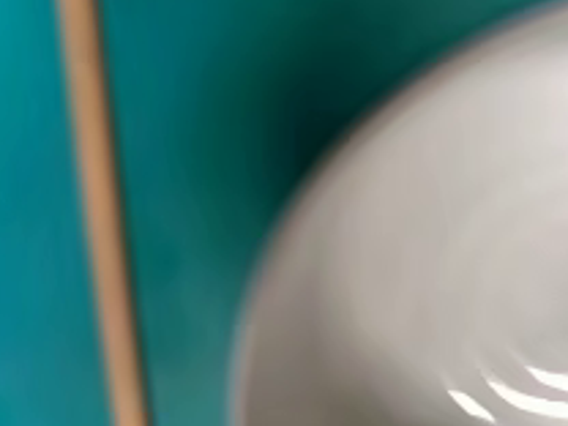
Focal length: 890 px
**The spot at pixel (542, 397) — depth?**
0.175m

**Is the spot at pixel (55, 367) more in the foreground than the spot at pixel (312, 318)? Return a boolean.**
false

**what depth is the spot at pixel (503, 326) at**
0.171m

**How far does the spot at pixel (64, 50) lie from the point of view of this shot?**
0.159m

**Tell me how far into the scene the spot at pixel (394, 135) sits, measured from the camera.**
0.159m

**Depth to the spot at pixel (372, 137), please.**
0.151m

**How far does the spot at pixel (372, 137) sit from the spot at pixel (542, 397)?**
0.063m

